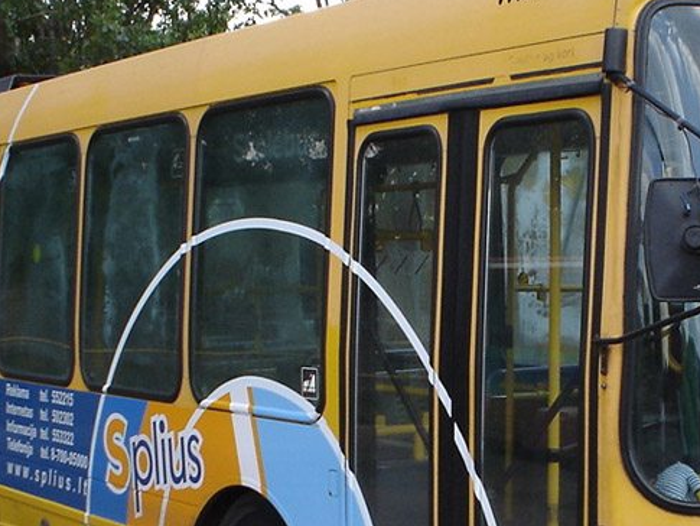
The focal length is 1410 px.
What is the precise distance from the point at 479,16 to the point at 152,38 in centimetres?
1252

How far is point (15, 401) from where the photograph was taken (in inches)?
324

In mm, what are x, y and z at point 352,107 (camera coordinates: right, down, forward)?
(16, -593, 5527)

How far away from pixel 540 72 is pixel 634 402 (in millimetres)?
1156

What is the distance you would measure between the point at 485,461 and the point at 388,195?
1.14 metres

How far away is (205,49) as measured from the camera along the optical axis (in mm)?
6751

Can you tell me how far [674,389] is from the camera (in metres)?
4.07

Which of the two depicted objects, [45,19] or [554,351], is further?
[45,19]

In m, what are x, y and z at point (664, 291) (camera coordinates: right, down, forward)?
(0.86, 0.08, 3.83)

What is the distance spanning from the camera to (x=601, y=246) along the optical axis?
4.24 metres

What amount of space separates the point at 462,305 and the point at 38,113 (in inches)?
165

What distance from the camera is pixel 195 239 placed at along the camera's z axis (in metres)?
6.59

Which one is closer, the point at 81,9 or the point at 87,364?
the point at 87,364

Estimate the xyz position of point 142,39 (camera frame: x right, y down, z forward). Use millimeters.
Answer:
(-2386, -2557, 16840)

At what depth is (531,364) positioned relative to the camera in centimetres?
453

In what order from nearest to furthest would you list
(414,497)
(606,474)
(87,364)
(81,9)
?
(606,474) → (414,497) → (87,364) → (81,9)

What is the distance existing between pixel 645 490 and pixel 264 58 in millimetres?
2915

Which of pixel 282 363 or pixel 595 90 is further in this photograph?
pixel 282 363

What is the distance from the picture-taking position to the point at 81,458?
7.47 metres

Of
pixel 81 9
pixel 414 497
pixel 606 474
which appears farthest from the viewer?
pixel 81 9

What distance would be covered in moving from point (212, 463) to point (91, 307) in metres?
1.53

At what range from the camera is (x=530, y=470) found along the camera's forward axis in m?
4.51

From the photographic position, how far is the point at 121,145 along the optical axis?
7.32m
